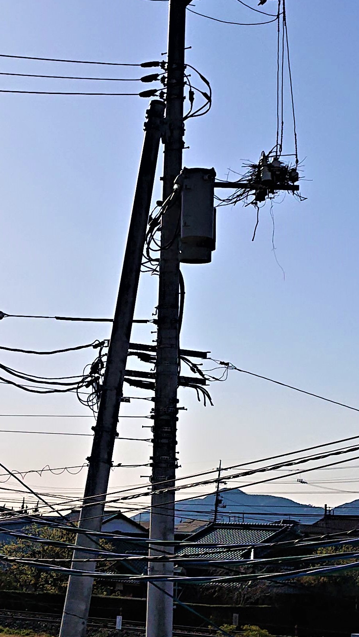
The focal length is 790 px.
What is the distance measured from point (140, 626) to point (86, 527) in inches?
1337

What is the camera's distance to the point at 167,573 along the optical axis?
27.8ft

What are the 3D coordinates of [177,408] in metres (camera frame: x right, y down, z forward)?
(-0.02, 1.07, 9.34)

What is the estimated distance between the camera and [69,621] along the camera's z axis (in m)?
8.54

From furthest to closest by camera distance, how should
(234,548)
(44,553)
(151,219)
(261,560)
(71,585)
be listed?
(44,553)
(151,219)
(71,585)
(234,548)
(261,560)

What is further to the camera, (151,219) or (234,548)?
(151,219)

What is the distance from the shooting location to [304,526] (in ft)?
203

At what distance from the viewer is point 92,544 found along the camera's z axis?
350 inches

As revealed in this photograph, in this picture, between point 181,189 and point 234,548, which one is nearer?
point 234,548

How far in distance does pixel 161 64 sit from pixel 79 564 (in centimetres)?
643

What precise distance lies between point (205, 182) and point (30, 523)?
4671 mm

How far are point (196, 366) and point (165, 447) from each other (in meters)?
1.90

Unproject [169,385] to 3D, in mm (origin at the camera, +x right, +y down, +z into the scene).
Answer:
(-124, 791, 9335)

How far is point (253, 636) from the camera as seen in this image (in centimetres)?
2886

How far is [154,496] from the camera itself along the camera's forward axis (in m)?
8.97

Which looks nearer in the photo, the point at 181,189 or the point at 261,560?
the point at 261,560

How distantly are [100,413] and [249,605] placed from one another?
118 ft

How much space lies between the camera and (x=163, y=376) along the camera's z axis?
9342 millimetres

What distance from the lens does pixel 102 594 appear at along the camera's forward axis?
46278 mm

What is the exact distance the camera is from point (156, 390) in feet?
30.7

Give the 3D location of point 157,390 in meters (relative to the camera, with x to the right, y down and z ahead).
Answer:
(-0.26, 0.86, 9.35)

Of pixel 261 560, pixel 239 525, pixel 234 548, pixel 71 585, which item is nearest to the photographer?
pixel 261 560

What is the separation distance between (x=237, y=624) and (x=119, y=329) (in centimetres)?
3413
